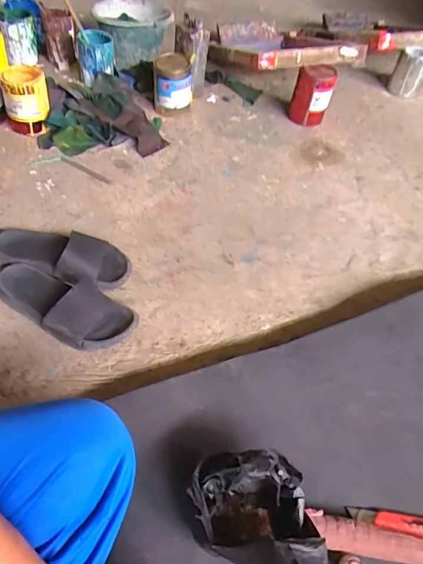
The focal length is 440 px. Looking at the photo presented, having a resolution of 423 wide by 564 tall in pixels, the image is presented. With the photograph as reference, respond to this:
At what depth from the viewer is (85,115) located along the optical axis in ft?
3.836

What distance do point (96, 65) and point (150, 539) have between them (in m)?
1.260

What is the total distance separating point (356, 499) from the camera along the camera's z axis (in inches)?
24.83

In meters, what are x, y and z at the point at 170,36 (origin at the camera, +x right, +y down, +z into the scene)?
(-0.151, -0.848, 1.569)

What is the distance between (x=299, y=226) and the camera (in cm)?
108.2

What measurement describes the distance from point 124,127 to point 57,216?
371 millimetres

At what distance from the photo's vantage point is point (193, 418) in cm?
67.1

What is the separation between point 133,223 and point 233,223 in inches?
9.16

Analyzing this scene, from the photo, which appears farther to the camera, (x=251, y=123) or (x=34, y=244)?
(x=251, y=123)

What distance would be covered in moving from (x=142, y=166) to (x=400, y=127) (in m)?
0.771

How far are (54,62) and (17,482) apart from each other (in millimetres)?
1353

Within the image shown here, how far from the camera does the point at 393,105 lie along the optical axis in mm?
1438

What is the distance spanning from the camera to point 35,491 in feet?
1.421

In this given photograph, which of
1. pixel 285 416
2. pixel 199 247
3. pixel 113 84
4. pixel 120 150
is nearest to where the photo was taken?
pixel 285 416

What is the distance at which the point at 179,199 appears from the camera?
42.68 inches

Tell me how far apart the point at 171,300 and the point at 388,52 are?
1.090 m

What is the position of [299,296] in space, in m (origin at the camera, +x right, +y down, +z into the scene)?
(0.178, 0.034, 0.932)

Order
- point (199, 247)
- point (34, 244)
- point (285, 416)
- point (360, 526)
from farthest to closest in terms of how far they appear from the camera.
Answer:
point (199, 247) → point (34, 244) → point (285, 416) → point (360, 526)

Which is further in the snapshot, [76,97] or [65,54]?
[65,54]

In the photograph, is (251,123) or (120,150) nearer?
(120,150)

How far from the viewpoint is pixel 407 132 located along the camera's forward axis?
1.339 meters

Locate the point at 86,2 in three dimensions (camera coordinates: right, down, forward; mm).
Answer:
(-460, -1005, 1613)

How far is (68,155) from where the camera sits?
45.01 inches
